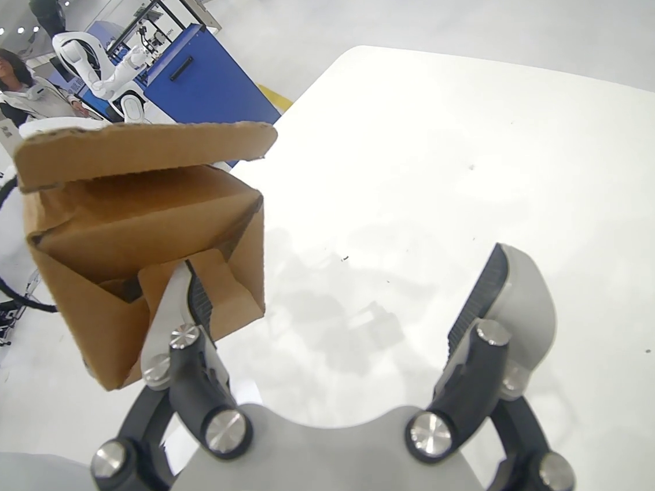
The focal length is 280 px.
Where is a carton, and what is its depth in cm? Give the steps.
Pixel: (137, 224)
Endpoints: (35, 263), (264, 245)
Apparent size = sqrt((264 - 35)**2 + (263 - 245)**2) = 230 px
Real size ~ 9.0 cm
Distance = focal length * real size / apparent size = 280 * 9.0 / 230 = 11.0 cm
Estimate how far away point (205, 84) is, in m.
1.372
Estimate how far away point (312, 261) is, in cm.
42.6
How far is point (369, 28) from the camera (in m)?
2.201
